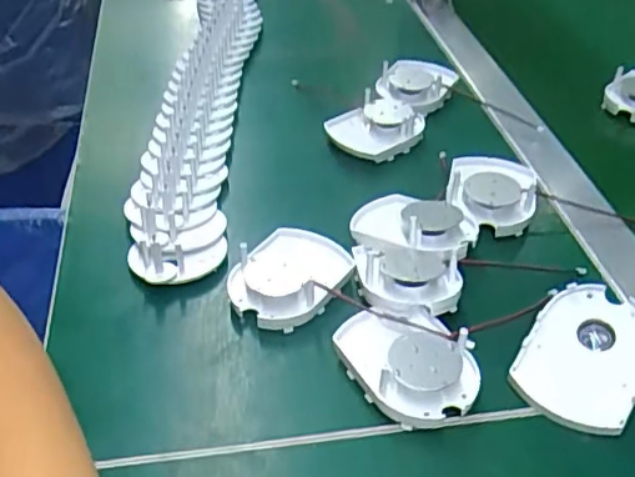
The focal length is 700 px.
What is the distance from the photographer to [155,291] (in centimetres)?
45.1

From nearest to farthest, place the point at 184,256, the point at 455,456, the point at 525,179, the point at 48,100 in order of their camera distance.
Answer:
the point at 455,456 → the point at 184,256 → the point at 525,179 → the point at 48,100

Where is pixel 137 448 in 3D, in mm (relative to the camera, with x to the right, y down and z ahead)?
(-92, 107, 355)

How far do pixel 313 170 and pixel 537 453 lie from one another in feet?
0.894

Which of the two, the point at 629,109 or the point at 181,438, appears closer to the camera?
the point at 181,438

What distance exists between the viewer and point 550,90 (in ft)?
5.056

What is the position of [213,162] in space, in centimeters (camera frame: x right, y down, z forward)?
(-8.1, -5.9, 54.0)

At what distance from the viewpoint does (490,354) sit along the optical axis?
0.392 metres

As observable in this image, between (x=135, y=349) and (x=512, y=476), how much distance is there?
0.222 m

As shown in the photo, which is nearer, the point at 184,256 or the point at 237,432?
the point at 237,432

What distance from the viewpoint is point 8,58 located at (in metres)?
1.273

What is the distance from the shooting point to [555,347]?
1.261 feet

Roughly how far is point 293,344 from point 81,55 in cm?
104.8

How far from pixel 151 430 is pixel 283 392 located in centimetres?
7.3

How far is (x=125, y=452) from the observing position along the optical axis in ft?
1.161

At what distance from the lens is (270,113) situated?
23.90 inches

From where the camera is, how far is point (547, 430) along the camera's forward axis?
367mm

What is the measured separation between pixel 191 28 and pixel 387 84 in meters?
0.237

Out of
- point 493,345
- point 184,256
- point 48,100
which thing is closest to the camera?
point 493,345

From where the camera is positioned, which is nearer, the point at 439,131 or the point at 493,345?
the point at 493,345

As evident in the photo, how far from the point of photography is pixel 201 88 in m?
0.586

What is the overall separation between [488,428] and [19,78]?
1213 mm

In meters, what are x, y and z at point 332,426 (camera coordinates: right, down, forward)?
(0.008, 0.098, 0.368)
